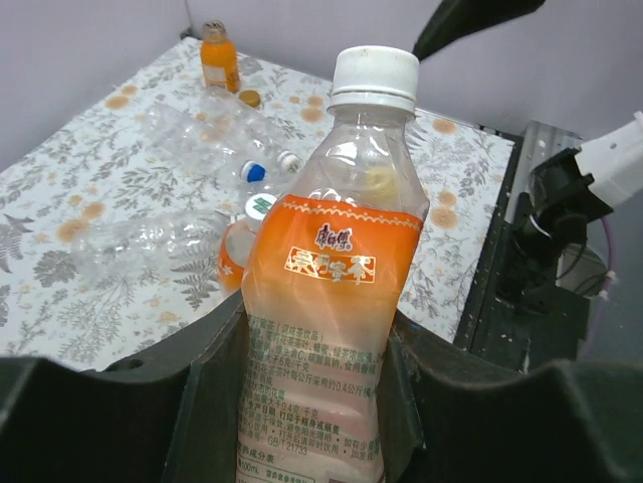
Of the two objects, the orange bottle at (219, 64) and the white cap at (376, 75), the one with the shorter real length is the white cap.
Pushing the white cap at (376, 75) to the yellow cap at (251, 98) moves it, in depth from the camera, farther
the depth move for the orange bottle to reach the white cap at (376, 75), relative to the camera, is closer
